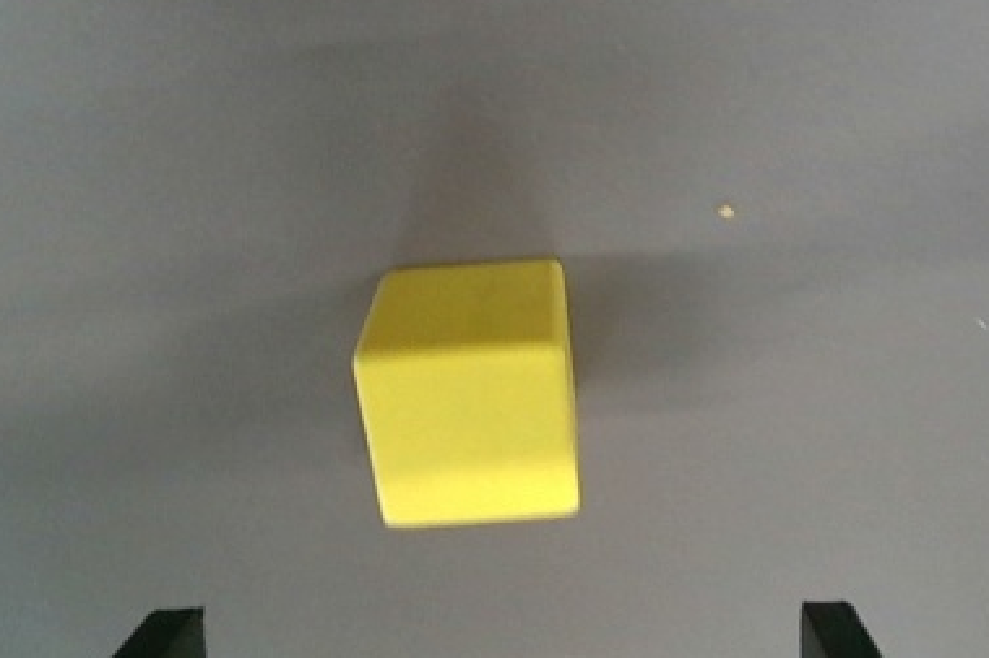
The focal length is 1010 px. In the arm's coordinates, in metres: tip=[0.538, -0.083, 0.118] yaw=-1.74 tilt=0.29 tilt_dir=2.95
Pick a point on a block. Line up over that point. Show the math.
Block: pixel (474, 391)
Going straight down, the gripper lands at: (523, 370)
Offset right in the image: about -0.012 m
Offset up in the image: about -0.006 m
Image right, in the arm's axes = (cos(yaw), sin(yaw)) = (cos(-1.74), sin(-1.74)) = (-0.168, -0.986)
Image up, in the arm's axes = (-sin(yaw), cos(yaw)) = (0.986, -0.168)
Move = offset right * image right + offset up * image up = -0.012 * (-0.168, -0.986) + (-0.006) * (0.986, -0.168) = (-0.004, 0.013) m
Goal = tip + move = (0.538, -0.083) + (-0.004, 0.013) = (0.534, -0.070) m
Length of the move = sqrt((-0.004)^2 + 0.013^2) = 0.014 m
Lined up to begin with (within 0.02 m)? 0.014 < 0.02, so yes
